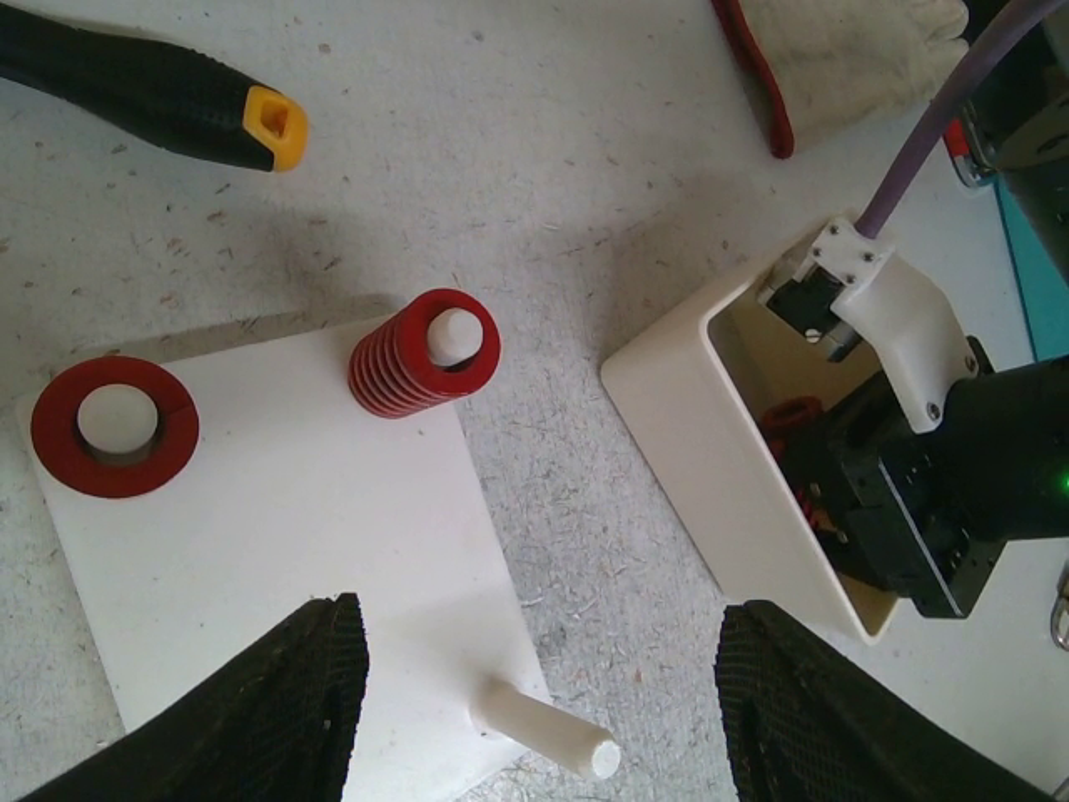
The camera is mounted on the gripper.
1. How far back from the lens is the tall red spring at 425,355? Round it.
Roughly 0.17 metres from the viewpoint.
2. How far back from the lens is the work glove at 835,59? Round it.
Roughly 0.40 metres from the viewpoint.
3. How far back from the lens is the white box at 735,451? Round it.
Roughly 0.24 metres from the viewpoint.
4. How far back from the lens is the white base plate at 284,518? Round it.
Roughly 0.20 metres from the viewpoint.
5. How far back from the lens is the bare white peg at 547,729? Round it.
Roughly 0.19 metres from the viewpoint.
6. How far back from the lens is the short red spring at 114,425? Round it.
Roughly 0.13 metres from the viewpoint.
